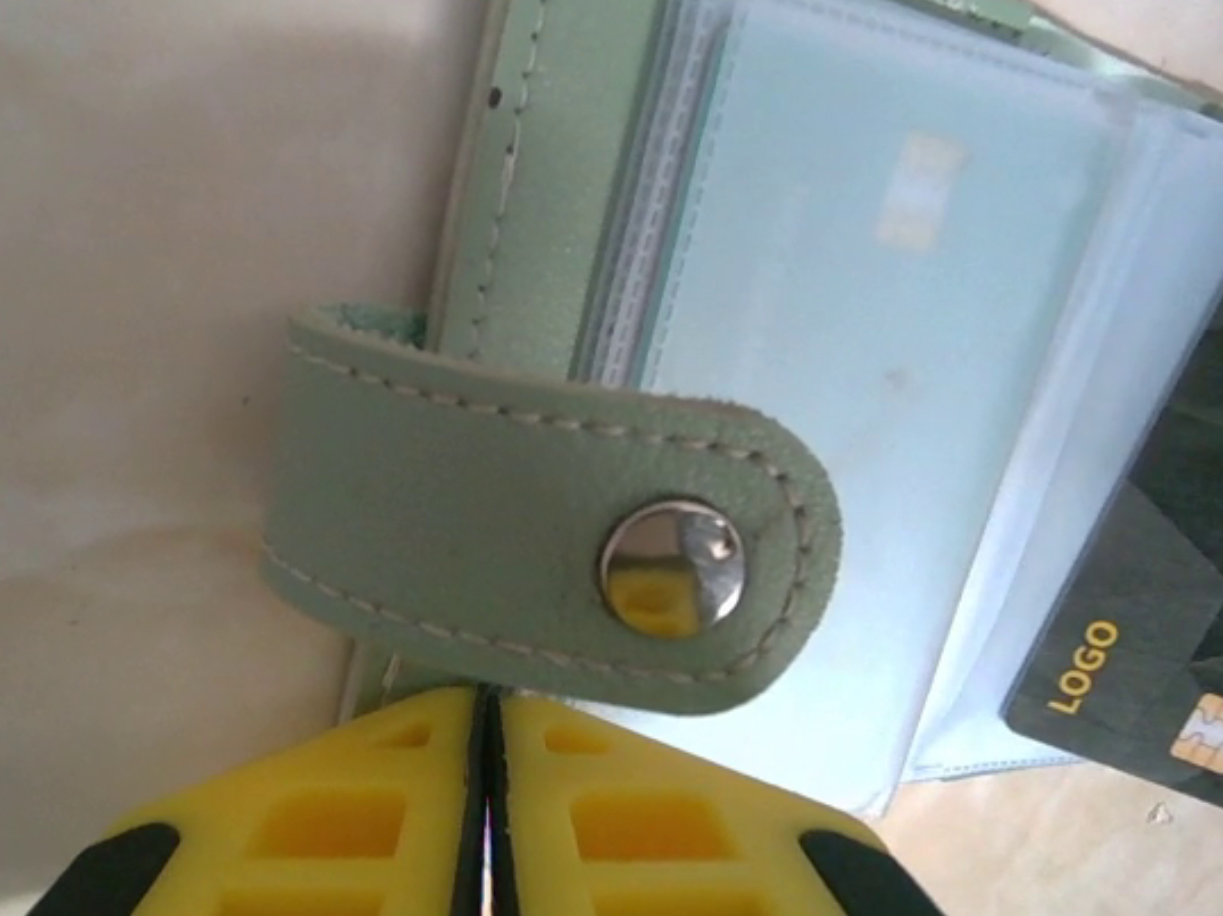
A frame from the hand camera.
Which direction, right or left, would a robot push the dark card @ (1121,685) to get it to the strap @ (448,503)?
A) right
B) left
Answer:
B) left
Can you tell me if the strap @ (448,503) is narrow enough for a gripper that opens to 3.6 centimeters?
A) No
B) Yes
Answer:
B) Yes
With respect to the strap @ (448,503), does the dark card @ (1121,685) appear down or up in the frame?
A) up
B) down
Answer:
B) down
With the camera as the reference point, is the dark card @ (1121,685) closer or farther than the strap @ (448,503)?
A) closer
B) farther
Answer:
B) farther
